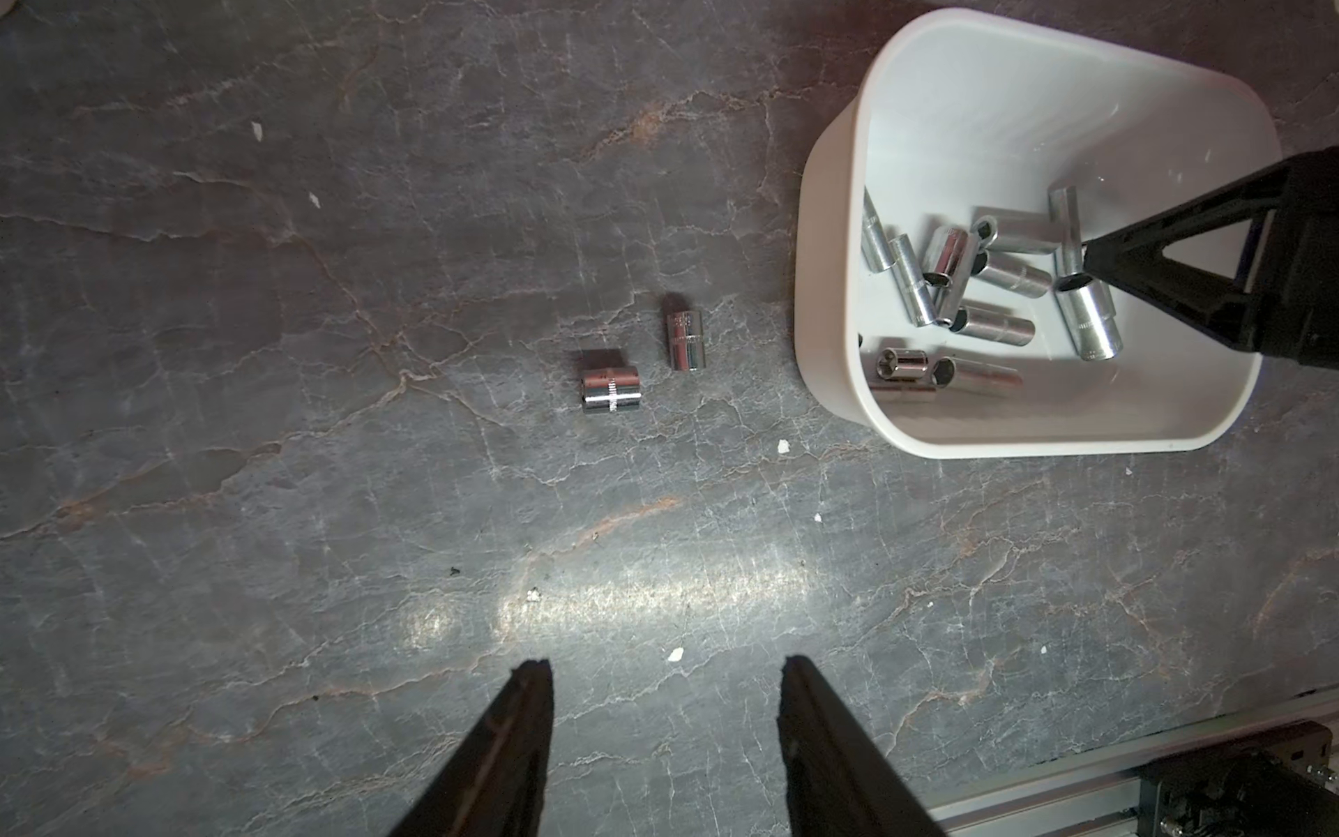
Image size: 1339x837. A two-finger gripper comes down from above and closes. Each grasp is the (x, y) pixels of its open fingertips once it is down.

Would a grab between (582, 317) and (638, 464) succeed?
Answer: Yes

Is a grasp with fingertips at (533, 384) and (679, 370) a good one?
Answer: No

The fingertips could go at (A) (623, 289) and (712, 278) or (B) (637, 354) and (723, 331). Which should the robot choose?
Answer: B

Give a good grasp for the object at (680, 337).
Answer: [[644, 347], [718, 337]]

